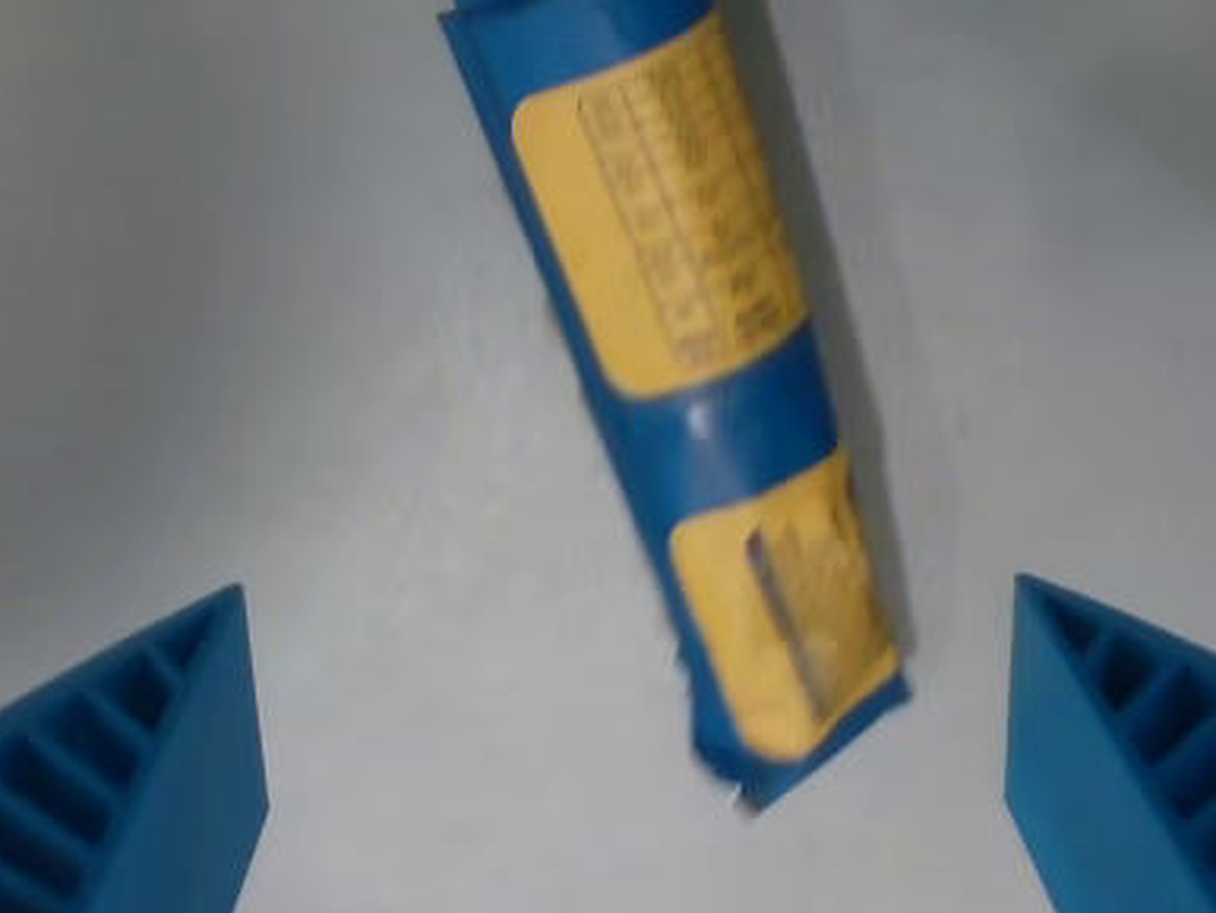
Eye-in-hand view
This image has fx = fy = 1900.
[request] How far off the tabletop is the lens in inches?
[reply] The camera is at 12.1 inches.
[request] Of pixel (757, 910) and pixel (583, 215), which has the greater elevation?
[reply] Pixel (583, 215) is higher.
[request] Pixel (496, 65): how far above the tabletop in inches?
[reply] It's 0.8 inches up.
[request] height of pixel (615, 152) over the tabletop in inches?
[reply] Its height is 1.1 inches.
